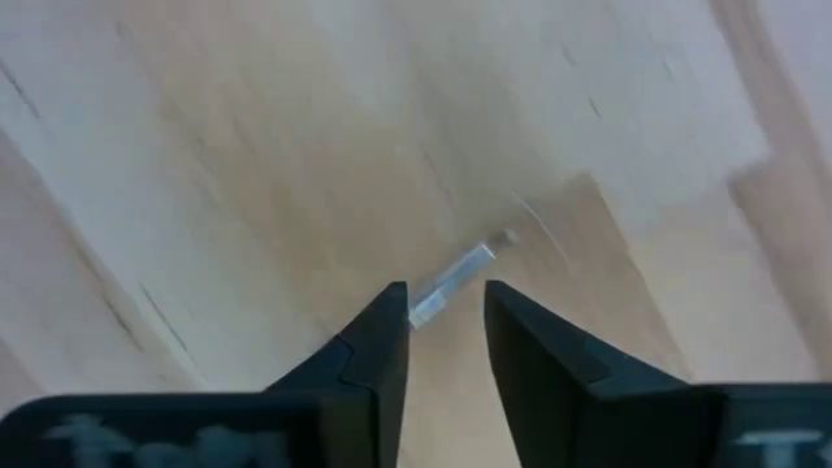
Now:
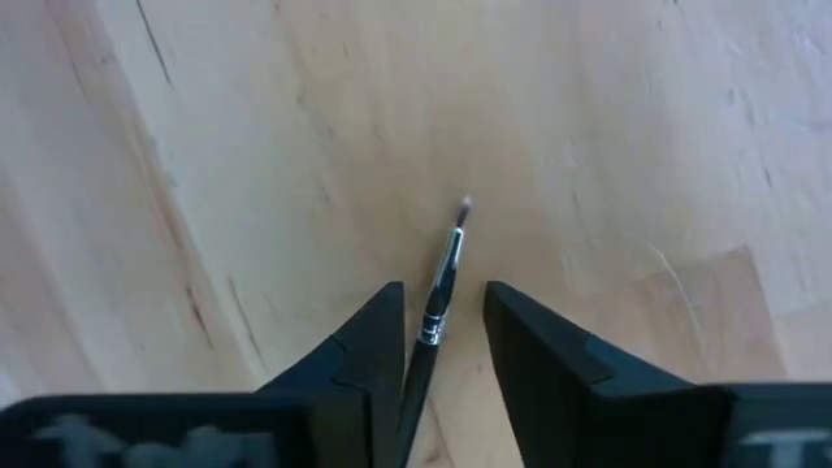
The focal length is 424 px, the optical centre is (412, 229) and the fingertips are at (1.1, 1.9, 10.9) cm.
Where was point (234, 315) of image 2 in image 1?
[158, 322]
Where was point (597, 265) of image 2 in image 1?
[464, 218]
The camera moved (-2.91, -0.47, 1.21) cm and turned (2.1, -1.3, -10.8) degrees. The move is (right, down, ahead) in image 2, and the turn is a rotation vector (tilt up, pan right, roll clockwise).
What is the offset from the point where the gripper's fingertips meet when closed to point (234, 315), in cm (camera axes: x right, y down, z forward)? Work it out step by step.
Same point in image 1: (158, 322)
Lens distortion: small
Corrected for the turn = (158, 322) rotated by (-2.1, 1.3, 10.8) degrees = (155, 289)
Shift in x = 155 - 234 = -79 px
Pixels from centre = 155 - 412 = -257 px
Depth = (focal length * move right - pixels from centre * move ahead) / shift = (424 * (-2.91) - (-257) * 1.21) / (-79) = (-1233.84 - (-310.97)) / (-79) = -922.87 / (-79) = 11.7 cm
Right of the camera = (x - centre x) * depth / focal length = (234 - 412) * 11.7 / 424 = -4.9 cm
Down from the camera = (y - centre y) * depth / focal length = (315 - 229) * 11.7 / 424 = 2.4 cm
From the fingertips = (right, down, depth) - fingertips = (-4.9, 2.4, 11.7) - (1.1, 1.9, 10.9) = (-6.0, 0.5, 0.8) cm
Is that point where the fingertips would close? no
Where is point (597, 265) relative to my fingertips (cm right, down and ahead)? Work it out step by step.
Same point in image 1: (464, 218)
Lens distortion: small
Corrected for the turn = (464, 218) rotated by (-2.1, 1.3, 10.8) degrees = (473, 244)
Shift in x = 473 - 597 = -124 px
Pixels from centre = 473 - 412 = 61 px
Depth = (focal length * move right - pixels from centre * move ahead) / shift = (424 * (-2.91) - 61 * 1.21) / (-124) = (-1233.84 - 73.81) / (-124) = -1307.65 / (-124) = 10.5 cm
Right of the camera = (x - centre x) * depth / focal length = (597 - 412) * 10.5 / 424 = 4.6 cm
Down from the camera = (y - centre y) * depth / focal length = (265 - 229) * 10.5 / 424 = 0.9 cm
From the fingertips = (right, down, depth) - fingertips = (4.6, 0.9, 10.5) - (1.1, 1.9, 10.9) = (3.5, -1.0, -0.4) cm
Is that point where the fingertips would close? maybe
